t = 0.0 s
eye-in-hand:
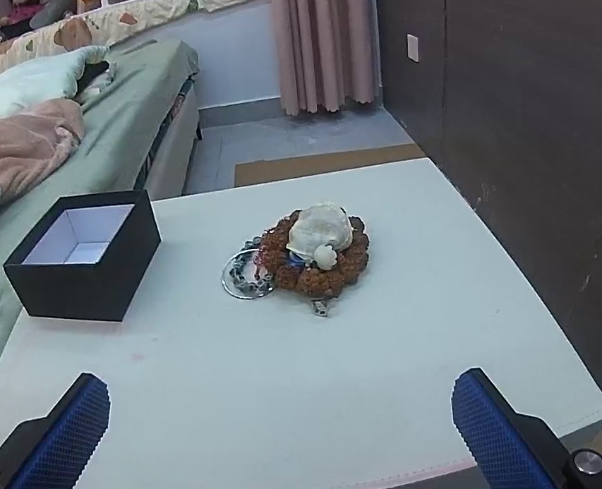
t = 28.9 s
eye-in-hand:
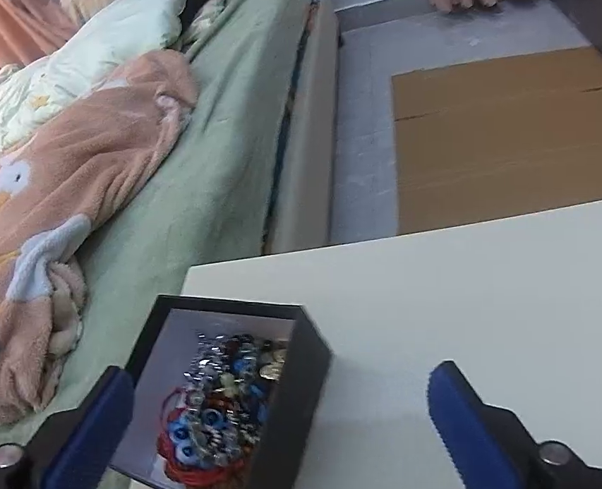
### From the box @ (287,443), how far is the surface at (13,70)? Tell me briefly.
Around 1.55 m.

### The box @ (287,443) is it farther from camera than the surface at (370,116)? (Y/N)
N.

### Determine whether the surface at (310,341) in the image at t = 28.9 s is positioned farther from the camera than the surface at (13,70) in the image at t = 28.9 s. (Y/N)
N.

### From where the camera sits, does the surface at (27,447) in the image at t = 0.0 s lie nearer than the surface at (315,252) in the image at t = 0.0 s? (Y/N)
Y.

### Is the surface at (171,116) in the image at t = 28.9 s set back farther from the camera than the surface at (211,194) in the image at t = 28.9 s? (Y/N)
Y.

